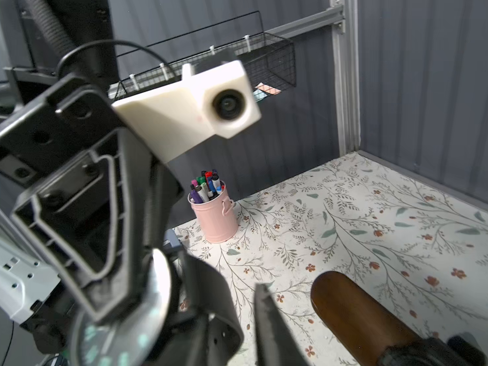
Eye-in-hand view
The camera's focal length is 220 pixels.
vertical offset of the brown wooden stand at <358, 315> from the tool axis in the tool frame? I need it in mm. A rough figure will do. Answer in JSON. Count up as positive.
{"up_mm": -104}
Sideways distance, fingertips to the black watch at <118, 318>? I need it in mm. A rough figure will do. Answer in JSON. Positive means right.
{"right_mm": -38}
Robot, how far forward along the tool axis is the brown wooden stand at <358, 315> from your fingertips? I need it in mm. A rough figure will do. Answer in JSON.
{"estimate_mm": 58}
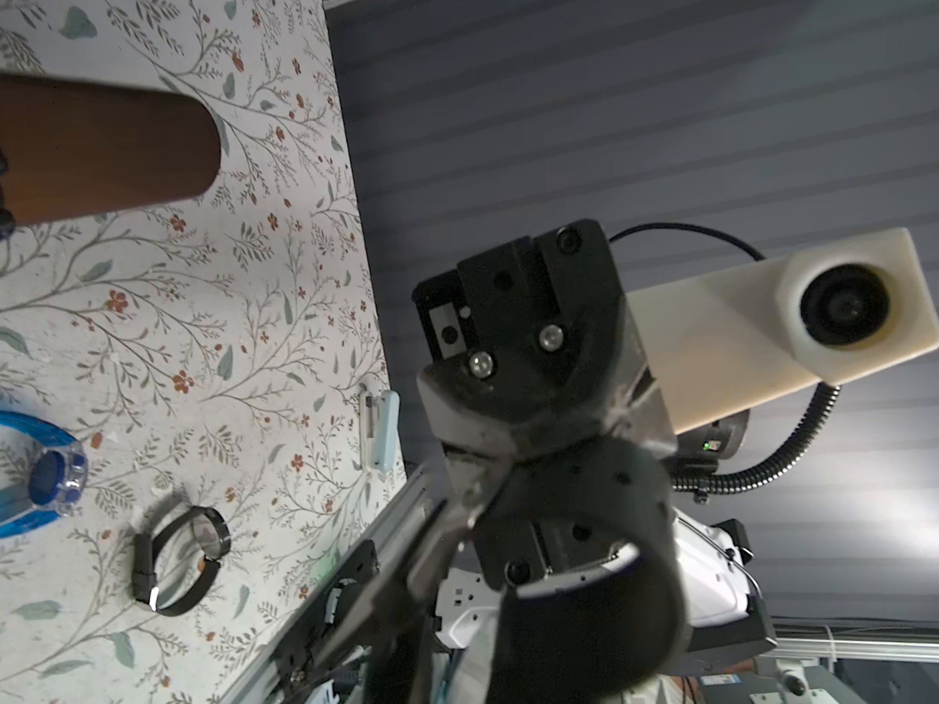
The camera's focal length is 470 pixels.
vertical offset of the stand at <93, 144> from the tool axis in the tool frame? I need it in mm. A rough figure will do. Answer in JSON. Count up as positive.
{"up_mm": 78}
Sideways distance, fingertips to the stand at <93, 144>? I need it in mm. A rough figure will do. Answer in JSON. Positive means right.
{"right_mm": -148}
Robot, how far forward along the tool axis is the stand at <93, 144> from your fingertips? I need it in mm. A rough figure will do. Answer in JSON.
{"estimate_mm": 138}
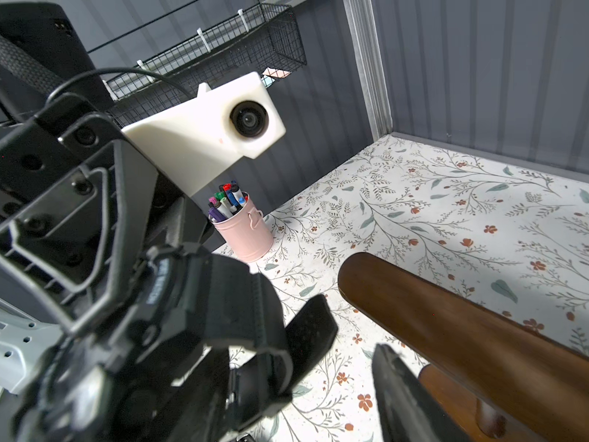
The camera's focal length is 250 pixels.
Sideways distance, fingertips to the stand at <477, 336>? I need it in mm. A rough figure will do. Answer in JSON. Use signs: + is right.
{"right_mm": 106}
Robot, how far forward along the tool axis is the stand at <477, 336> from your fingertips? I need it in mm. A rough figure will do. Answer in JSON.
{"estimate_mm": 43}
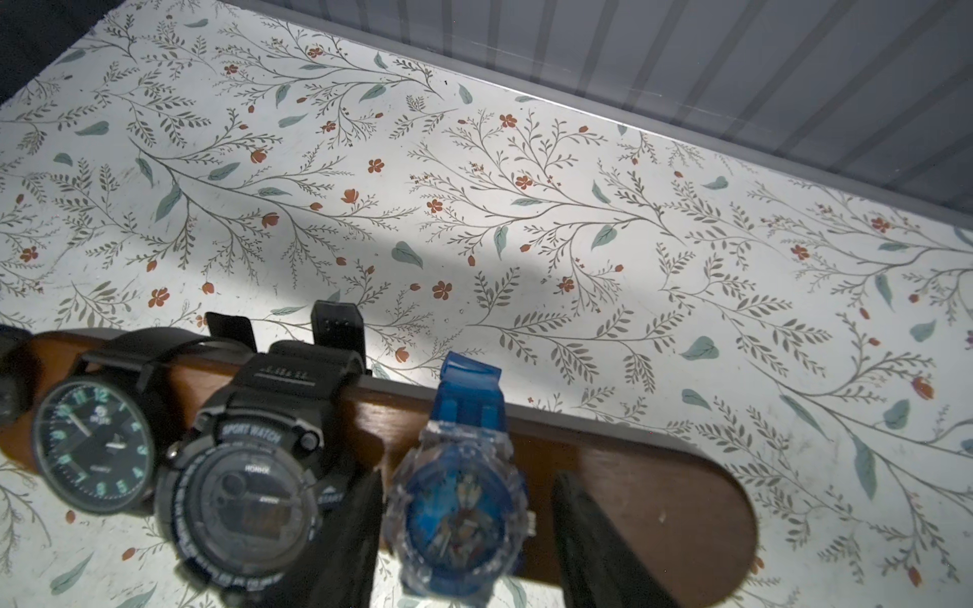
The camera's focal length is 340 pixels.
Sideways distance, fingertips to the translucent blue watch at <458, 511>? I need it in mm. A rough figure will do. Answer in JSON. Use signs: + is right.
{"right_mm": -4}
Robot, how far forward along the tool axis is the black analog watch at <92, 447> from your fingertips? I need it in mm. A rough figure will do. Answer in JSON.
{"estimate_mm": 7}
